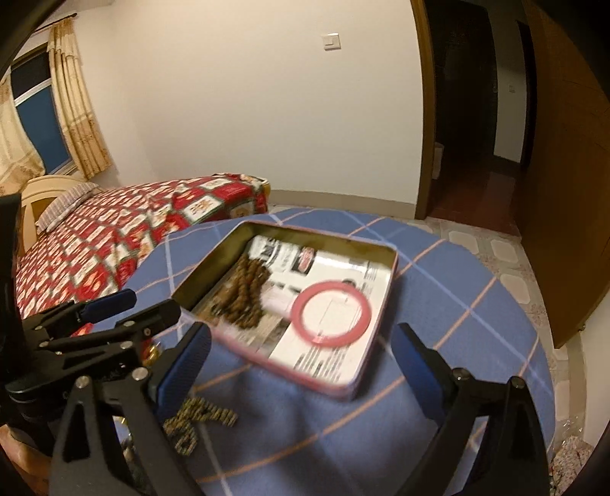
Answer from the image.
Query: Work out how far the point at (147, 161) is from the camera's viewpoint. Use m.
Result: Close to 1.851 metres.
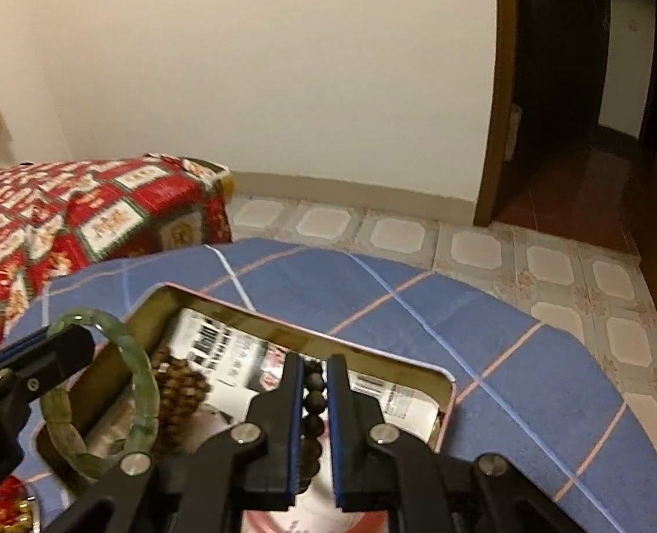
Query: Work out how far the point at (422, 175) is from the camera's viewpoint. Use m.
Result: Close to 1.254 metres.
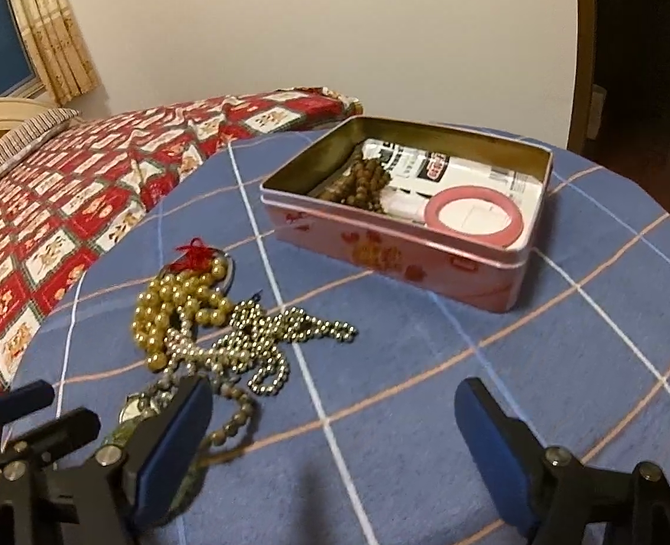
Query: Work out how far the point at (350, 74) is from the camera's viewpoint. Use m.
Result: Close to 1.388 metres.
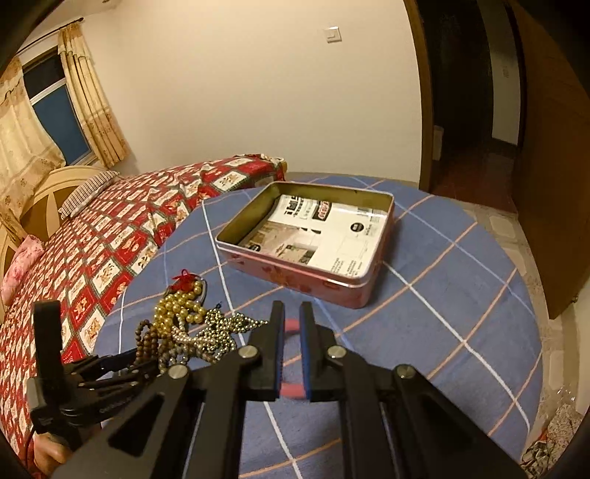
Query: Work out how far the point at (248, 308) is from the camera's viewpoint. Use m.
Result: Close to 0.249 metres.
